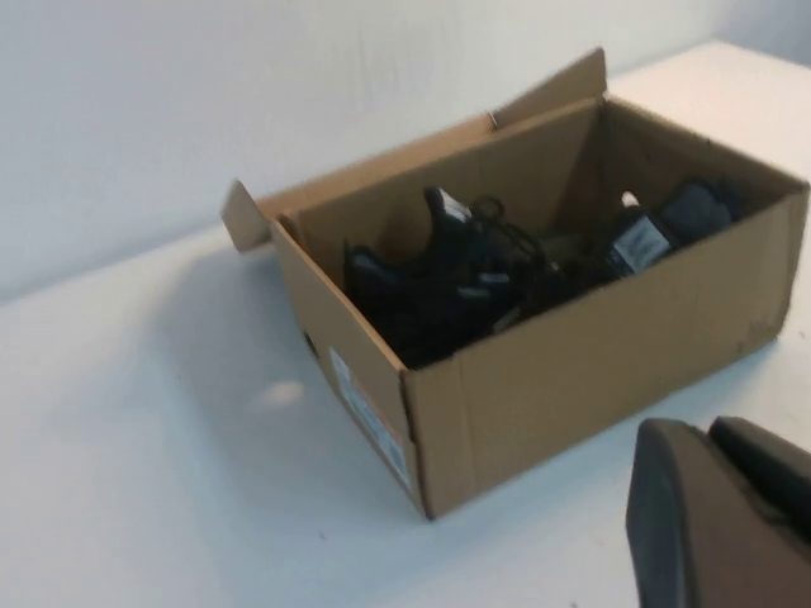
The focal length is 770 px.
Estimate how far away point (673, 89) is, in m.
0.958
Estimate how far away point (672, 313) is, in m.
0.503
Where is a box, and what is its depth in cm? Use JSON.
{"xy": [608, 343], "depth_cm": 48.7}
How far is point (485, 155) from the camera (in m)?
0.626
